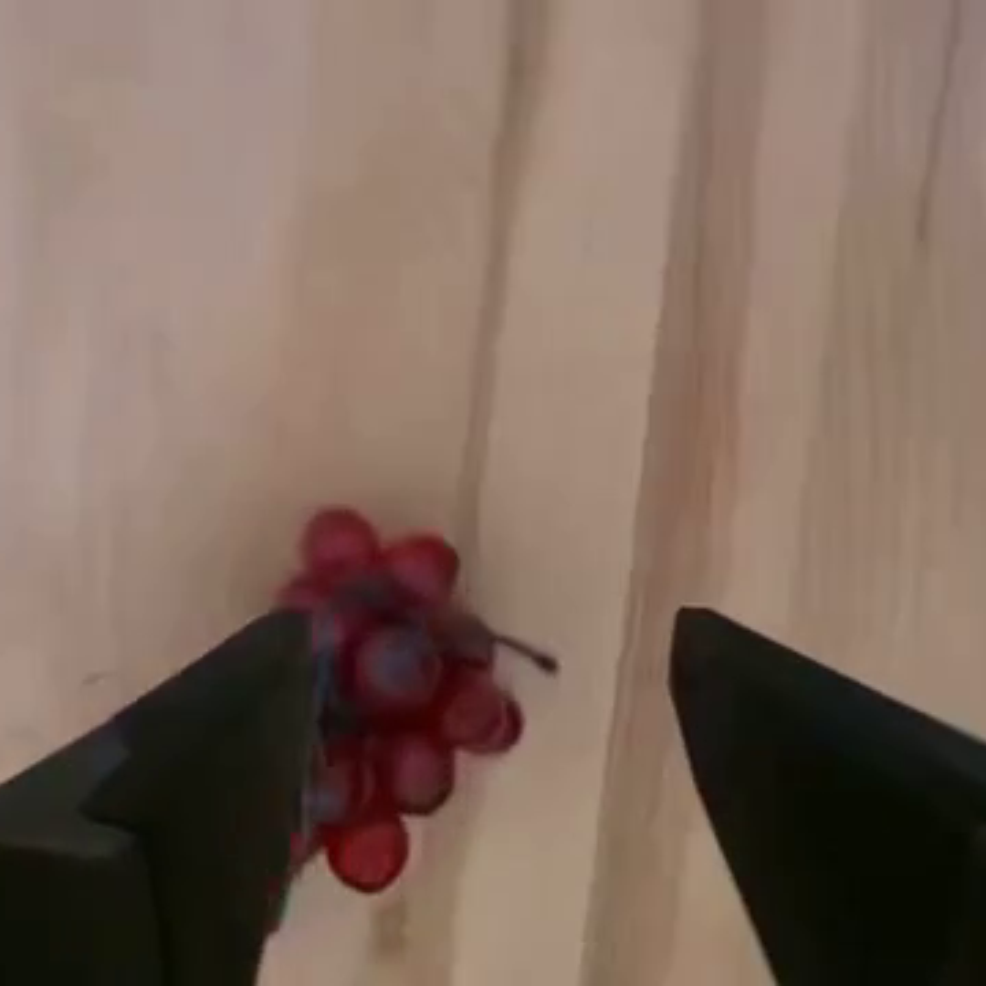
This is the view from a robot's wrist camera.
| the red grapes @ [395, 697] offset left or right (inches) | left by 0.5 |
